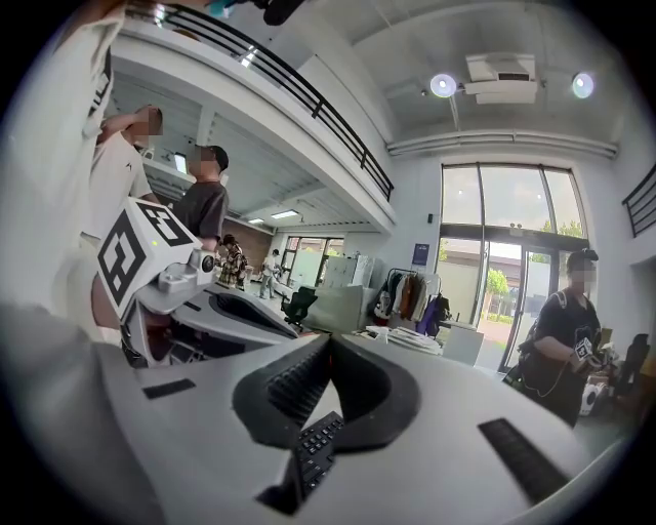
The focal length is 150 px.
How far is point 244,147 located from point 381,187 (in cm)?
309.3

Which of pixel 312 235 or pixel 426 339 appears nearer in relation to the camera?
pixel 426 339

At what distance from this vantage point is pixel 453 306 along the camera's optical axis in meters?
2.583

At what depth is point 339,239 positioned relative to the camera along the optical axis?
509.1cm

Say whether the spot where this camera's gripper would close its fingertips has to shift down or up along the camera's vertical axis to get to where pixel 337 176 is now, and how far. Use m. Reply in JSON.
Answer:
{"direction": "up", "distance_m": 1.284}

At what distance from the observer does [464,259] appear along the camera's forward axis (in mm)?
2685

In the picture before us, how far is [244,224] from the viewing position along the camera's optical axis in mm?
5671

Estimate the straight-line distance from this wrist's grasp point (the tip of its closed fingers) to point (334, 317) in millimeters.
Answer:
3443

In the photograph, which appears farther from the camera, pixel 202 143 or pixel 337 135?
pixel 337 135

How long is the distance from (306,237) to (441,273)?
4540 mm

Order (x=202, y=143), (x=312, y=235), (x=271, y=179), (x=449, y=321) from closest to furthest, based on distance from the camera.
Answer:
(x=202, y=143)
(x=449, y=321)
(x=271, y=179)
(x=312, y=235)

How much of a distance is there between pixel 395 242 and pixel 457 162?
9.449 feet

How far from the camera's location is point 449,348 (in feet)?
6.711

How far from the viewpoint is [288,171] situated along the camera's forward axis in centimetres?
259.7

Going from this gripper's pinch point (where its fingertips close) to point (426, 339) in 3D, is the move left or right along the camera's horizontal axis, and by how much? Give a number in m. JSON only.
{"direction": "right", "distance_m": 1.493}

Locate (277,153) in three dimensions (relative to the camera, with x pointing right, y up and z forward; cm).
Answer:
(-80.6, 170.3, 212.9)

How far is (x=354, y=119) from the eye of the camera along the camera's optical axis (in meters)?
2.683

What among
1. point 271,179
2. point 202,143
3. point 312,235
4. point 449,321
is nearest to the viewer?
point 202,143

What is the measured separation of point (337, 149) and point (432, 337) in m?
3.444

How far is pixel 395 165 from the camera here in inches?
155.02

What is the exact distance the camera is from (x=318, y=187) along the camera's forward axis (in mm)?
2608

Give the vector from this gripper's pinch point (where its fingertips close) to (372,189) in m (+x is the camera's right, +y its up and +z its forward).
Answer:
(0.830, 1.357, 2.549)

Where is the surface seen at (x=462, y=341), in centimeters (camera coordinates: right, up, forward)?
(226.8, -138.0, 193.8)

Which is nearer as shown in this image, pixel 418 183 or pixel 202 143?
pixel 202 143

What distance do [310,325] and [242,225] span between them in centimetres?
465.7

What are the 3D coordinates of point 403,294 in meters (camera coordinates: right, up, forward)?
(1.389, -0.642, 2.657)

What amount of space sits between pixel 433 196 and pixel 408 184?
0.768 metres
